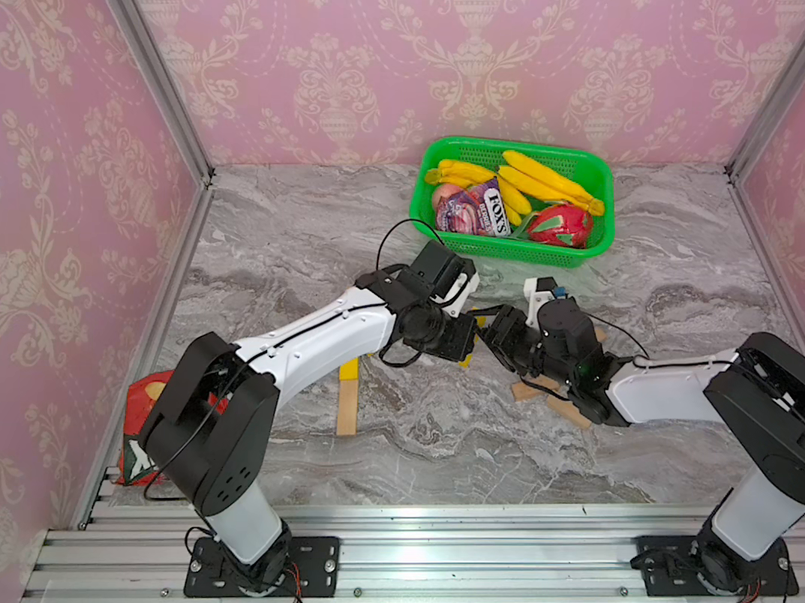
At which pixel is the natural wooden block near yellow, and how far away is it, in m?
(346, 424), 0.873 m
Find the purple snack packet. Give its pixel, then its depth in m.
(479, 208), 1.062 m
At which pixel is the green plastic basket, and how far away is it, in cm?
(523, 200), 109.5 cm
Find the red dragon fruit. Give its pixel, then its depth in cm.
(560, 224), 101.8 cm
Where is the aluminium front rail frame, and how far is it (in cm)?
(564, 576), 74.9 cm
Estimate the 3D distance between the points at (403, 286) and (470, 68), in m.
0.555
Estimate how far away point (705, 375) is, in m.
0.540
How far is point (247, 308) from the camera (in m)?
1.015
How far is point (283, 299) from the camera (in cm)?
102.5
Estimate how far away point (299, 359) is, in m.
0.508
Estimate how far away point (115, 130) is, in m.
0.948
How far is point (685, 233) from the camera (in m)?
1.121
